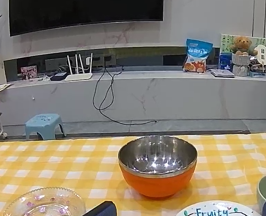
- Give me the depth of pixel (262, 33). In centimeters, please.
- Somewhere near 175.0 cm.
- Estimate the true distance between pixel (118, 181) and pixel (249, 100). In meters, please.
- Just about 1.493 m.
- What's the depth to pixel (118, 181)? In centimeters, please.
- It's roughly 46.5 cm from the lens.
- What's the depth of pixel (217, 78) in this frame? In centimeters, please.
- I'd say 166.8 cm.
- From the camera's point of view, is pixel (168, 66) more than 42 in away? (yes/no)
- yes
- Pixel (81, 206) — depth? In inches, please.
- Pixel (81, 206) sits about 15.7 in away.
